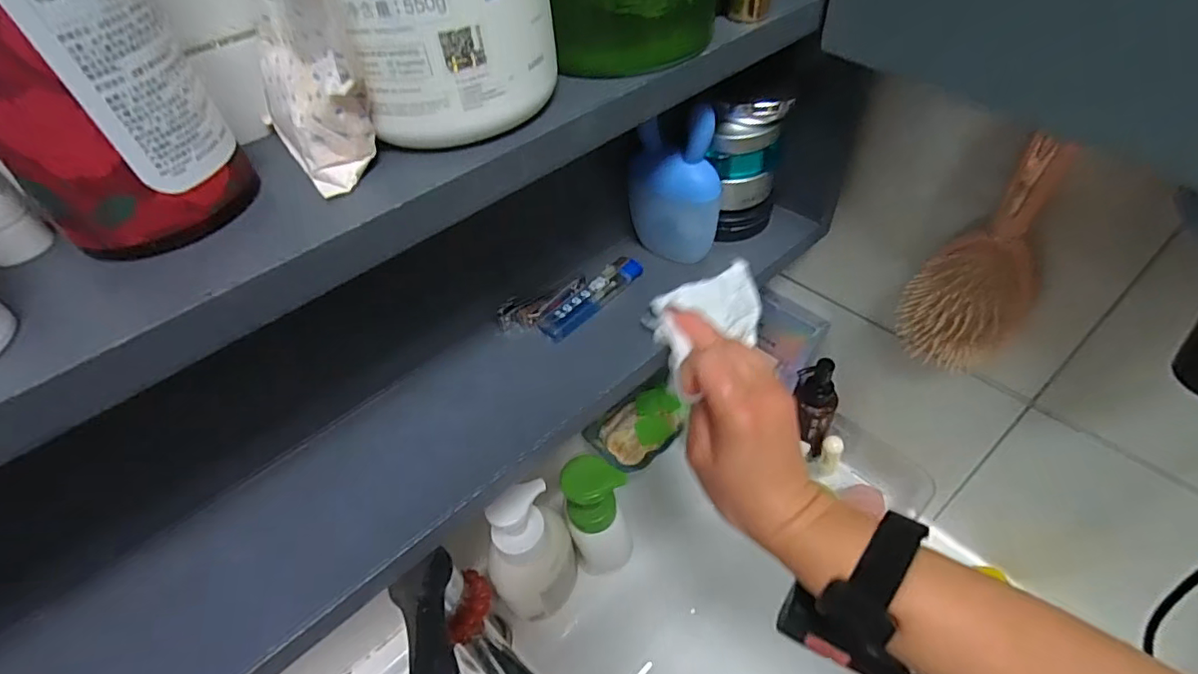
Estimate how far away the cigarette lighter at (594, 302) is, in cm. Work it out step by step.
Edge pixels: (545, 335), (636, 260)
Actual size ≈ 8.1 cm
Size in the image = √((636 − 545)² + (335 − 260)²) = 118 px
Focal length ≈ 550 px
Distance = focal length × actual size ÷ size in the image = 550 × 8.1 ÷ 118 = 37.8 cm
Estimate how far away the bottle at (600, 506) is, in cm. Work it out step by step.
Edge pixels: (590, 453), (597, 575)
Actual size ≈ 11.5 cm
Size in the image = √((597 − 590)² + (575 − 453)²) = 122 px
Distance = focal length × actual size ÷ size in the image = 550 × 11.5 ÷ 122 = 51.8 cm
